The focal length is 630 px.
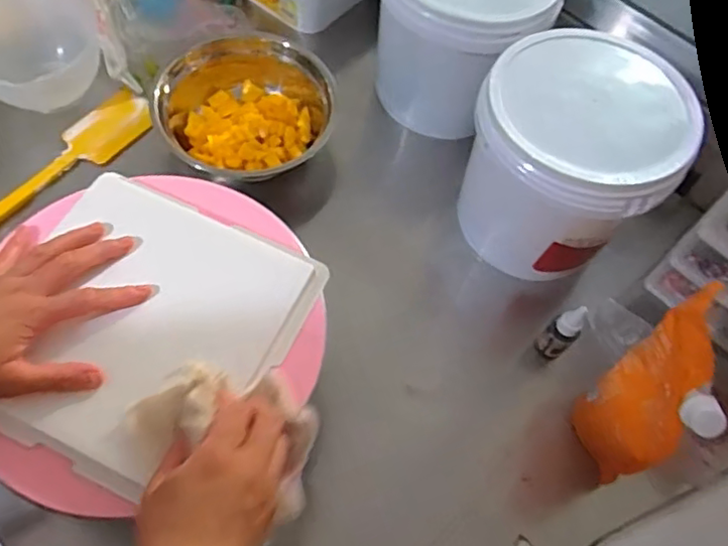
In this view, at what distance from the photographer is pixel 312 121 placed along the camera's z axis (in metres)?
0.78

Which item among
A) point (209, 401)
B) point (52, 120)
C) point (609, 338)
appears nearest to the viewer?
point (209, 401)

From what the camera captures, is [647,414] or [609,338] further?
[609,338]

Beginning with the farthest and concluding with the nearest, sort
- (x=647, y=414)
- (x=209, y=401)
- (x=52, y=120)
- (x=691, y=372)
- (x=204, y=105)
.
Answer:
(x=52, y=120) > (x=204, y=105) > (x=647, y=414) > (x=691, y=372) > (x=209, y=401)

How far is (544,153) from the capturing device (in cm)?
56.2

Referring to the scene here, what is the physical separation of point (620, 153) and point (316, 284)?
0.962 feet

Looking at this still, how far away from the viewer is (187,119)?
740mm

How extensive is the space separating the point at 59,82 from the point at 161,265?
0.31 m

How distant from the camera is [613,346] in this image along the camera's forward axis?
656mm

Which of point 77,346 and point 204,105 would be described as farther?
point 204,105

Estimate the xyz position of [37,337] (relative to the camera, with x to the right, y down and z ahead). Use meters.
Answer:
(-0.242, 0.048, 0.466)

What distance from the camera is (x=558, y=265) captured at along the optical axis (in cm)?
67.7

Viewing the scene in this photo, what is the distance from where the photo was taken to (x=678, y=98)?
590mm

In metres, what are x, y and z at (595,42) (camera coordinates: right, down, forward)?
(0.230, -0.229, 0.622)

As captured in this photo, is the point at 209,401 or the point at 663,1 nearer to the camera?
the point at 209,401

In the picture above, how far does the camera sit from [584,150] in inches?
22.09

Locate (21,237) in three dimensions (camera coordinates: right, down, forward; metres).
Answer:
(-0.291, -0.030, 0.533)

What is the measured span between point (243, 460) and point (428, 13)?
1.624 ft

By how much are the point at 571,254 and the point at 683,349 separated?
0.584 feet

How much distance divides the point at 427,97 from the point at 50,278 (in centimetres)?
47.1

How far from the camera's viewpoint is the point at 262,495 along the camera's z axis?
1.290ft

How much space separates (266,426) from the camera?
43.0 centimetres

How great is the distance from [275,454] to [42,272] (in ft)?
0.77
